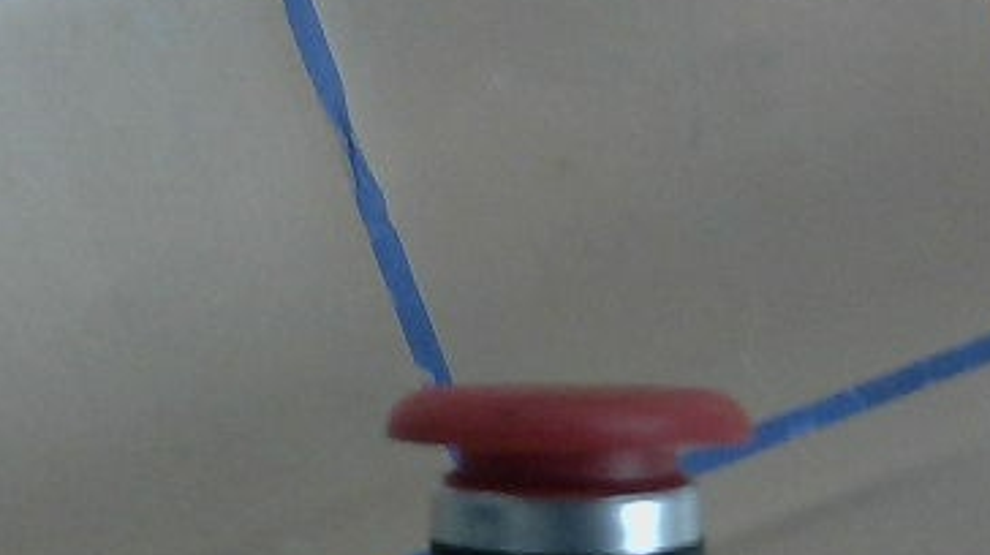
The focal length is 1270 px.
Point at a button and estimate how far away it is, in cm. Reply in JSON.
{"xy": [567, 436], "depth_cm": 13.4}
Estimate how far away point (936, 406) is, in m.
0.446
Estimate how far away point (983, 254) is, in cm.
44.7
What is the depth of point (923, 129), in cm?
44.6
